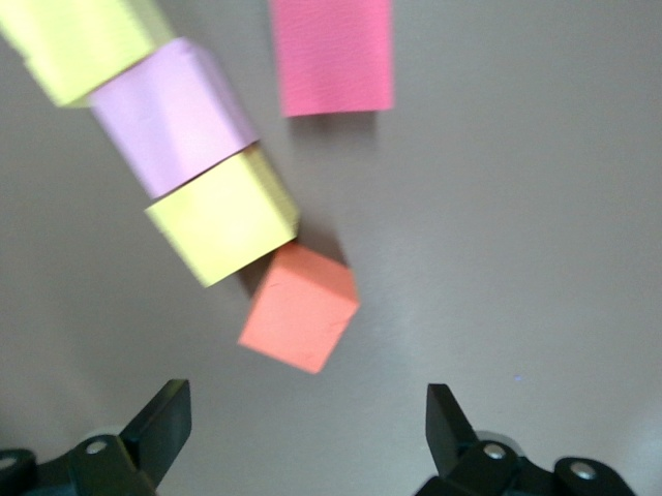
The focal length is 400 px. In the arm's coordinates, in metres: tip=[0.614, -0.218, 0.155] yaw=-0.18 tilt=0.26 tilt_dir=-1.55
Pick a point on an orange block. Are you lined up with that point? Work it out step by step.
Orange block: pixel (306, 299)
Going straight down, the gripper lands at: (309, 296)
Gap right in the picture ≈ -0.002 m
Gap up in the picture ≈ -0.002 m
Picture right, in the arm's axes = (cos(yaw), sin(yaw)) = (cos(-0.18), sin(-0.18)) = (0.984, -0.179)
Picture up, in the arm's axes = (-sin(yaw), cos(yaw)) = (0.179, 0.984)
Move = gap right × picture right + gap up × picture up = -0.002 × (0.984, -0.179) + (-0.002) × (0.179, 0.984) = (-0.002, -0.002) m
Target = tip + move = (0.614, -0.218) + (-0.002, -0.002) = (0.612, -0.220) m
Length of the move = √((-0.002)² + (-0.002)²) = 0.003 m
Lined up (within 0.02 m)? 0.003 < 0.02, so yes
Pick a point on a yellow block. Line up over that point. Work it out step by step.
Yellow block: pixel (231, 216)
Going straight down, the gripper lands at: (309, 296)
Gap right in the picture ≈ -0.044 m
Gap up in the picture ≈ 0.055 m
Picture right, in the arm's axes = (cos(yaw), sin(yaw)) = (cos(-0.18), sin(-0.18)) = (0.984, -0.179)
Picture up, in the arm's axes = (-sin(yaw), cos(yaw)) = (0.179, 0.984)
Move = gap right × picture right + gap up × picture up = -0.044 × (0.984, -0.179) + 0.055 × (0.179, 0.984) = (-0.033, 0.062) m
Target = tip + move = (0.614, -0.218) + (-0.033, 0.062) = (0.581, -0.156) m
Length of the move = √((-0.033)² + 0.062²) = 0.070 m
Lined up to begin with (within 0.02 m)? 0.070 ≥ 0.02, so no
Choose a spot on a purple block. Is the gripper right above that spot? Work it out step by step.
Purple block: pixel (171, 113)
Going straight down, the gripper lands at: (309, 296)
Gap right in the picture ≈ -0.070 m
Gap up in the picture ≈ 0.114 m
Picture right, in the arm's axes = (cos(yaw), sin(yaw)) = (cos(-0.18), sin(-0.18)) = (0.984, -0.179)
Picture up, in the arm's axes = (-sin(yaw), cos(yaw)) = (0.179, 0.984)
Move = gap right × picture right + gap up × picture up = -0.070 × (0.984, -0.179) + 0.114 × (0.179, 0.984) = (-0.048, 0.125) m
Target = tip + move = (0.614, -0.218) + (-0.048, 0.125) = (0.566, -0.093) m
Length of the move = √((-0.048)² + 0.125²) = 0.134 m
Lined up (within 0.02 m)? 0.134 ≥ 0.02, so no
